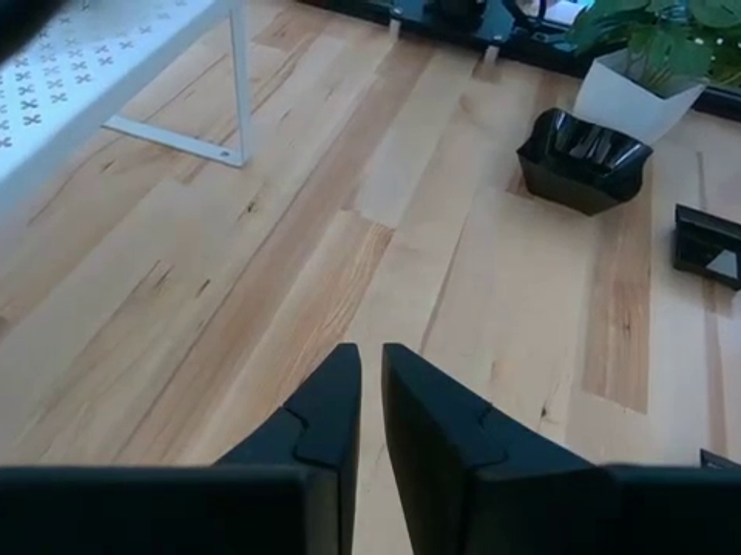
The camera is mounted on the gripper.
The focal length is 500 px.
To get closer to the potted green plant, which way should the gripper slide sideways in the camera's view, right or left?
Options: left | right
right
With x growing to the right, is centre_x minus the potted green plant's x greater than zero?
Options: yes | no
no
